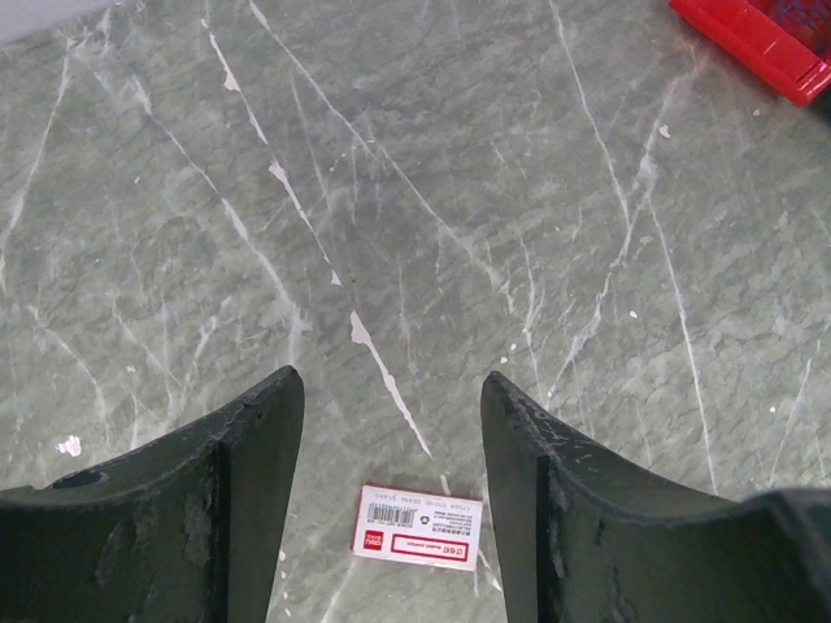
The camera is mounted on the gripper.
Operator: For a two-finger grasp, how wide is the small red-and-white box at 417,528? I need it in cm.
Robot: 3.8 cm.
Operator: How far does the small red-and-white box at 417,528 extend at its longest? I need it in cm.
Robot: 6.8 cm.
Operator: Looking at this photo, what's the depth of the small red-and-white box at 417,528? I need it in cm.
Robot: 31.1 cm.
